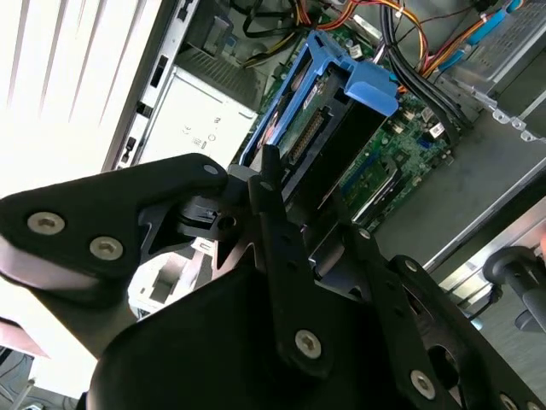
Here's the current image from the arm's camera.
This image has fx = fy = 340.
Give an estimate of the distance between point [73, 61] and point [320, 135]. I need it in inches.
16.9 inches

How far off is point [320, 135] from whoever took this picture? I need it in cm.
12.9 centimeters

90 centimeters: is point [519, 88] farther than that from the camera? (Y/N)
N

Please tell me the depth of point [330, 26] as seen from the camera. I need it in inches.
13.9 inches

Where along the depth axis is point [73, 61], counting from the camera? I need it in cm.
42.5 centimeters

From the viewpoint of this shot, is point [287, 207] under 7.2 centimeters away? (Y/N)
N

